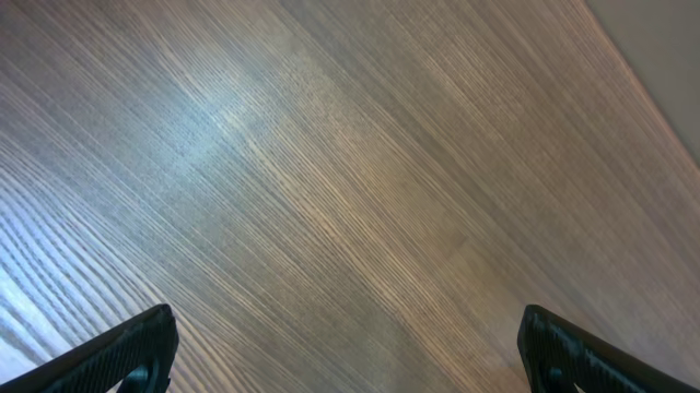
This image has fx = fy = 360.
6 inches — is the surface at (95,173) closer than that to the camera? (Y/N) N
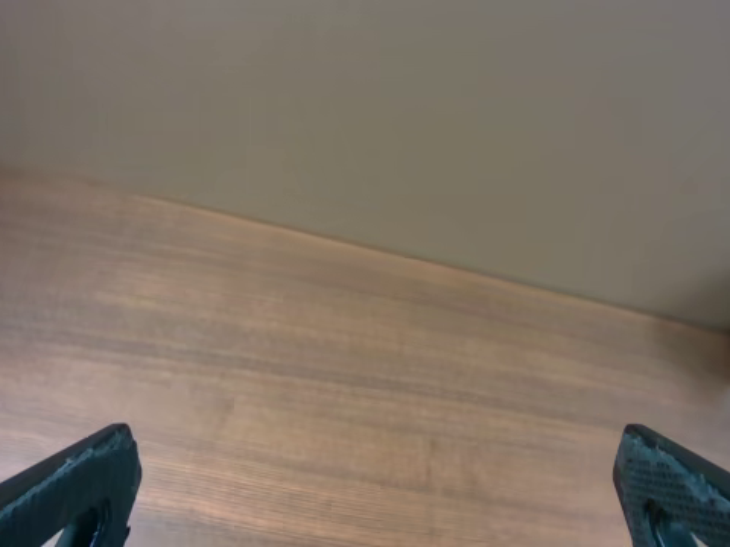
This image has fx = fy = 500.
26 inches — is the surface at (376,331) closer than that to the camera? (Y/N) Y
